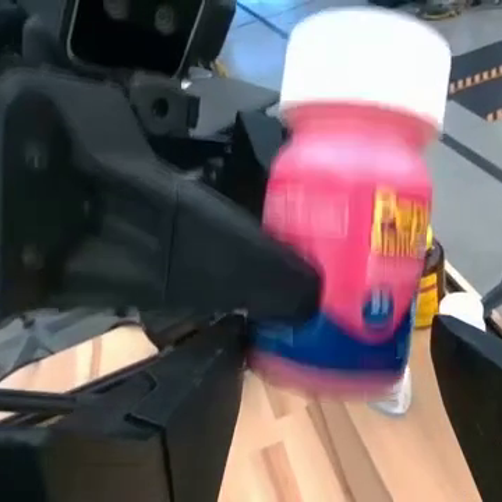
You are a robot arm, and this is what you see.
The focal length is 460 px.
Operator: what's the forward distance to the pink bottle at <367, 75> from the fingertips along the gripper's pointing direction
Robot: 1.0 cm
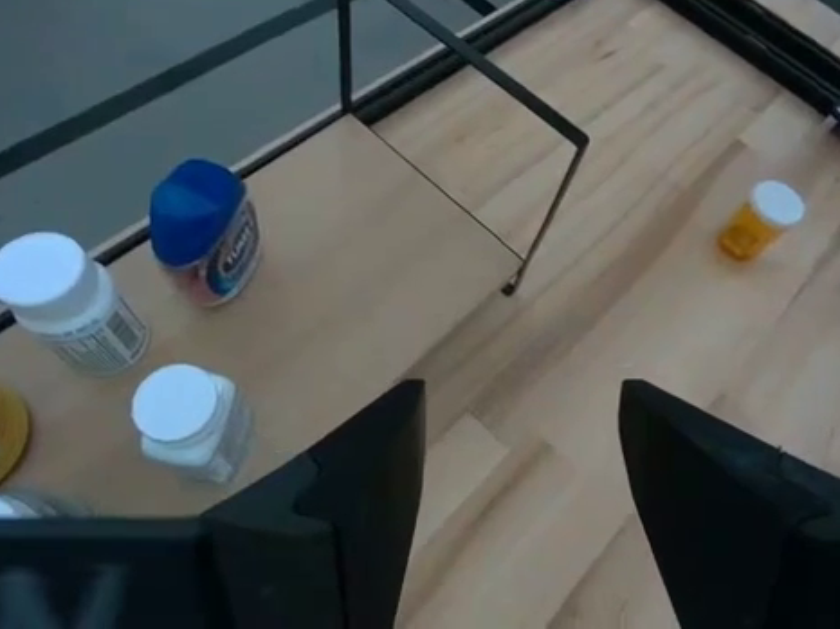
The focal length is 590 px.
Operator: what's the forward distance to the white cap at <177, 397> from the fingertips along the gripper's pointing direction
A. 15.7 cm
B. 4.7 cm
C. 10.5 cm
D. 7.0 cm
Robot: A
